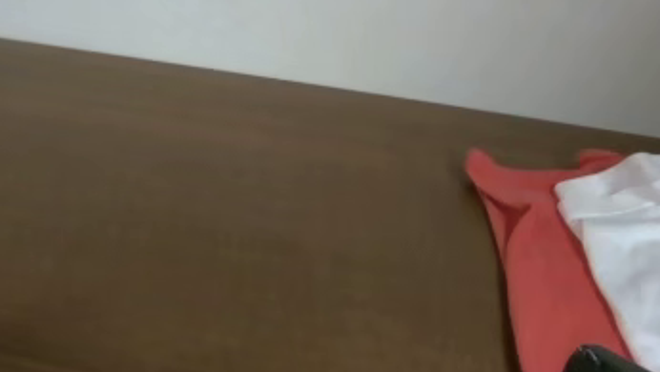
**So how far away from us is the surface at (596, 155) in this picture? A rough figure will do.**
Close to 0.53 m.

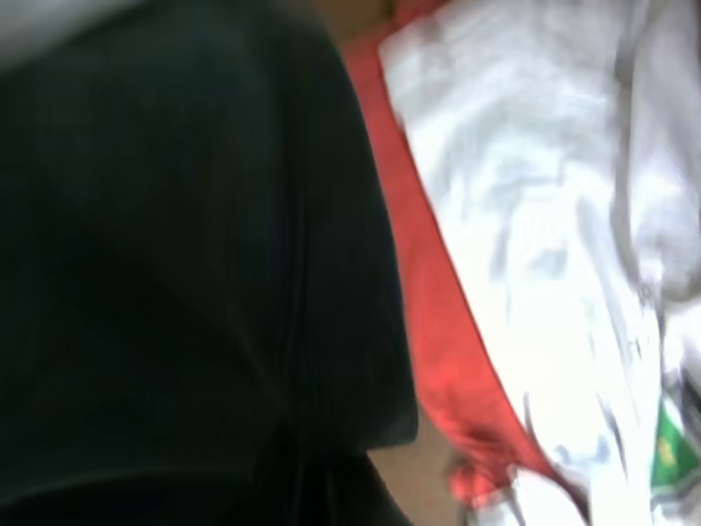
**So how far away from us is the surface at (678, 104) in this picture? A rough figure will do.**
Close to 0.39 m.

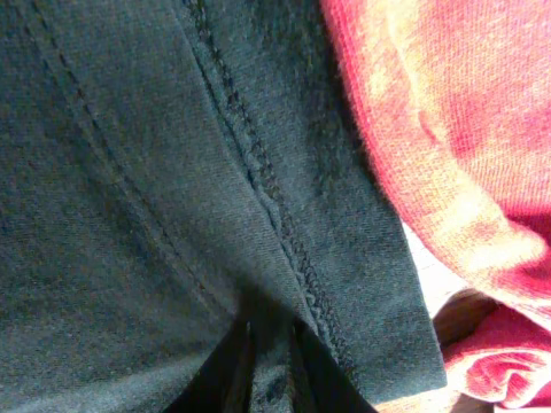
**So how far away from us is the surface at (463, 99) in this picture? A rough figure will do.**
Close to 0.07 m.

